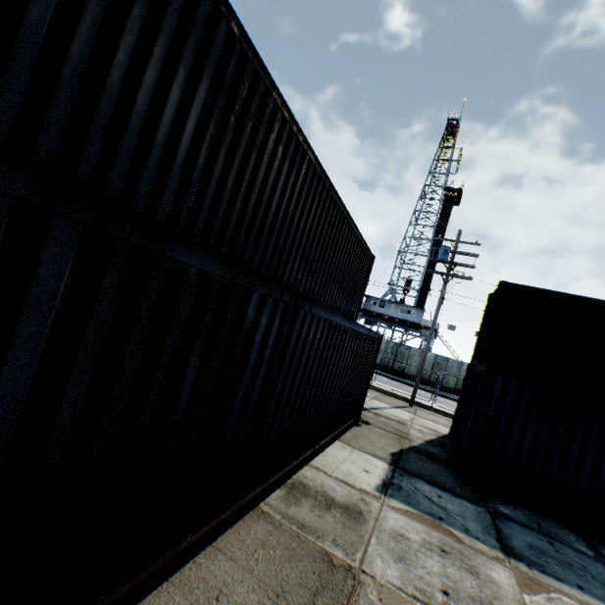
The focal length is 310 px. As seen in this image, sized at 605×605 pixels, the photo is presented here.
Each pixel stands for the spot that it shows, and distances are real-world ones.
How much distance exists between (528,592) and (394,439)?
17.6 feet

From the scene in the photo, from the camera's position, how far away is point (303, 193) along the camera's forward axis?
6436 millimetres

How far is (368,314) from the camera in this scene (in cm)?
4088

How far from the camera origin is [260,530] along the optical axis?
392 cm

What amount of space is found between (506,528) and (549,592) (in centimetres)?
165

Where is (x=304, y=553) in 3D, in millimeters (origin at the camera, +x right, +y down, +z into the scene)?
(30, 3035, 3759)

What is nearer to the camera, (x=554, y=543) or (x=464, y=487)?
(x=554, y=543)

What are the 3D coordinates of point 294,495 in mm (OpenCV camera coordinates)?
(-115, 3060, 4937)

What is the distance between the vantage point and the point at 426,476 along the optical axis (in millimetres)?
7401

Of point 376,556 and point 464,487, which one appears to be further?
point 464,487

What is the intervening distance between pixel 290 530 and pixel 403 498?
2873 mm

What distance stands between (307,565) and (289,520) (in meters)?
0.75

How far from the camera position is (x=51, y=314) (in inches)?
62.7

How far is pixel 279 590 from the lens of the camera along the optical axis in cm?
315

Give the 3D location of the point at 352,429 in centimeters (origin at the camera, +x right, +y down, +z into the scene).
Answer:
(151, 381, 932)

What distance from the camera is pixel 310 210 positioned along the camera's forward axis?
6.90 m

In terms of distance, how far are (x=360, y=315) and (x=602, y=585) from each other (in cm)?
3542

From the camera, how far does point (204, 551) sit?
336 centimetres

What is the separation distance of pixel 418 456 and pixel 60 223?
9.62 m

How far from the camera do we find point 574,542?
20.3ft

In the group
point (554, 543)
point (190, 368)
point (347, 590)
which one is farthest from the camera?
point (554, 543)

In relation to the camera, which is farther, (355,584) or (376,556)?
(376,556)

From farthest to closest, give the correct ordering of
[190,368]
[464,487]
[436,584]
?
[464,487] > [436,584] > [190,368]
